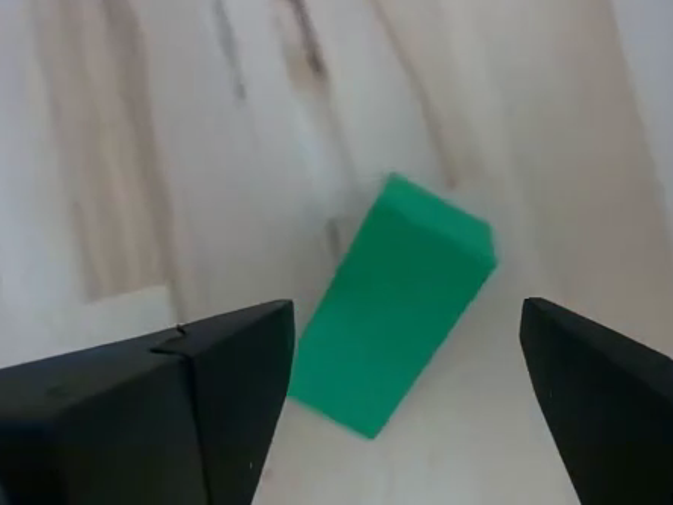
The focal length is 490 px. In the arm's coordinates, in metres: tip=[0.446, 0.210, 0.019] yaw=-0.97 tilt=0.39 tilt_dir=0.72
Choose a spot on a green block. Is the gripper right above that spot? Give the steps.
Green block: pixel (417, 264)
Where the gripper would land: (409, 321)
Offset right in the image ≈ 0.002 m
Offset up in the image ≈ 0.013 m
Image right, in the arm's axes = (cos(yaw), sin(yaw)) = (cos(-0.97), sin(-0.97)) = (0.565, -0.825)
Image up, in the arm's axes = (-sin(yaw), cos(yaw)) = (0.825, 0.565)
Move = offset right × image right + offset up × image up = 0.002 × (0.565, -0.825) + 0.013 × (0.825, 0.565) = (0.012, 0.006) m
Goal = tip + move = (0.446, 0.210) + (0.012, 0.006) = (0.458, 0.216) m
Length of the move = √(0.012² + 0.006²) = 0.013 m
Lined up (within 0.02 m)? 0.013 < 0.02, so yes
